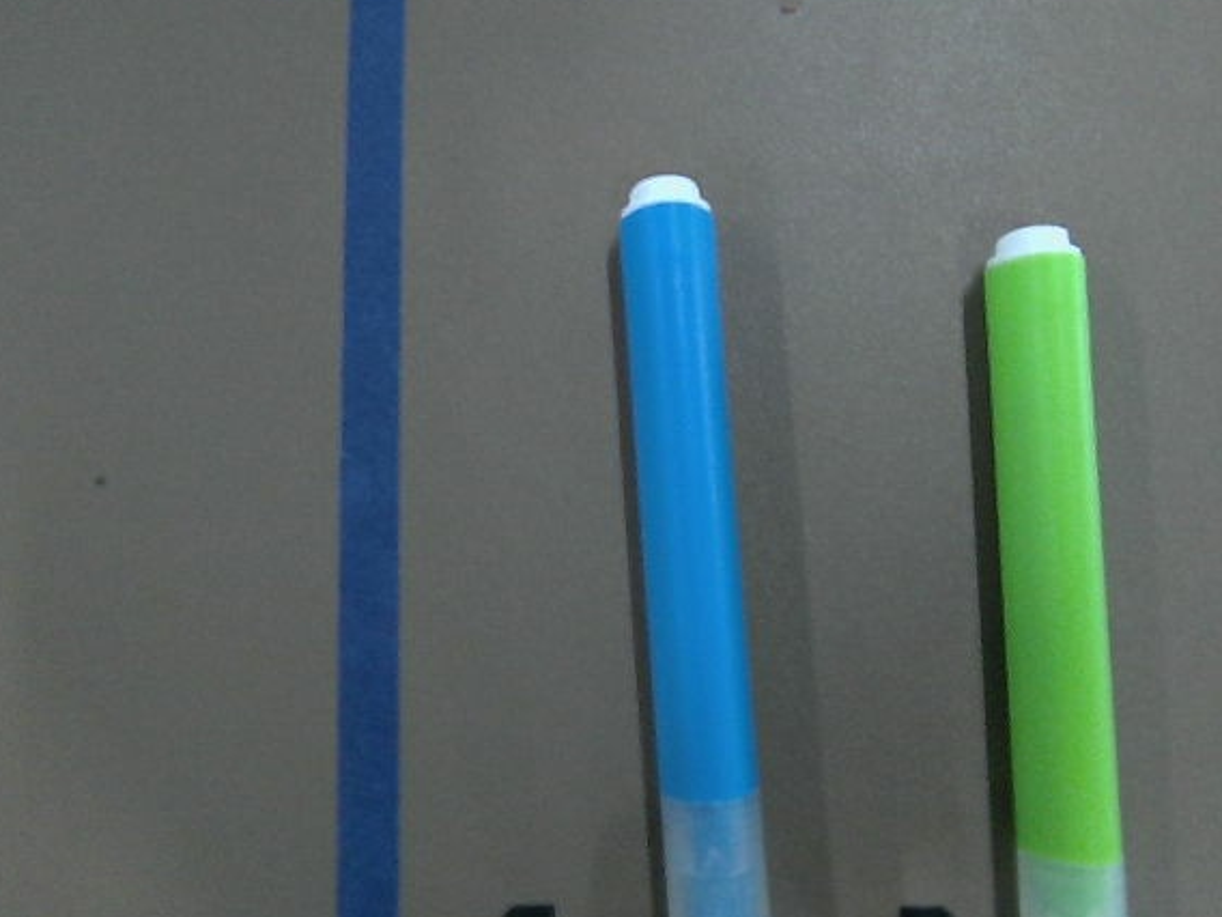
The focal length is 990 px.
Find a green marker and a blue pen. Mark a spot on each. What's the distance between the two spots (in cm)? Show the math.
Green marker: at (1072, 879), depth ≈ 14.6 cm
Blue pen: at (689, 528), depth ≈ 15.3 cm
Difference across the image ≈ 7.6 cm
Depth difference = 15.3 - 14.6 = 0.7 cm
Total distance = √(difference across the image² + depth difference²) = √(7.6² + 0.7²) = 7.6 cm
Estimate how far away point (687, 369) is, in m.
0.16
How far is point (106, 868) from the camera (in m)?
0.16
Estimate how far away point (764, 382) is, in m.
0.17
